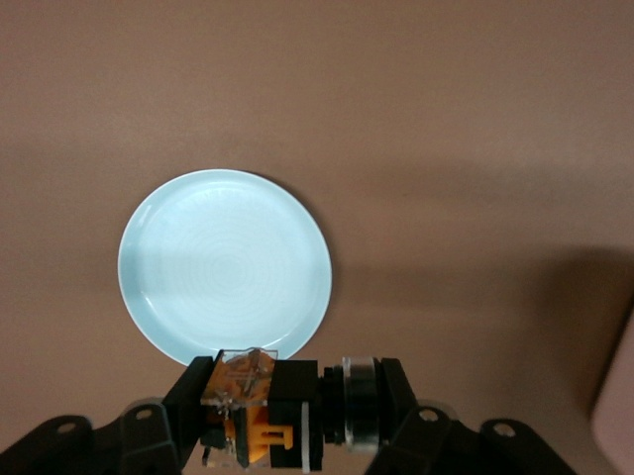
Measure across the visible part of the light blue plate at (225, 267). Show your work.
Physical size: about 18.2 cm
Edge pixels: (119, 271), (329, 259)
Apparent size = sqrt((329 - 119)^2 + (271 - 259)^2) = 210 px
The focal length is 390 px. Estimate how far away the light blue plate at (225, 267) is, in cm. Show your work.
Depth = focal length * physical size / apparent size = 390 * 18.2 / 210 = 33.8 cm
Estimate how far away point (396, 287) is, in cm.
35.0
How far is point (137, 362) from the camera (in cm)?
37.0
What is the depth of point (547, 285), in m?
0.348
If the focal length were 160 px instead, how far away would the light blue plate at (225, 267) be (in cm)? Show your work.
Depth = focal length * physical size / apparent size = 160 * 18.2 / 210 = 13.9 cm
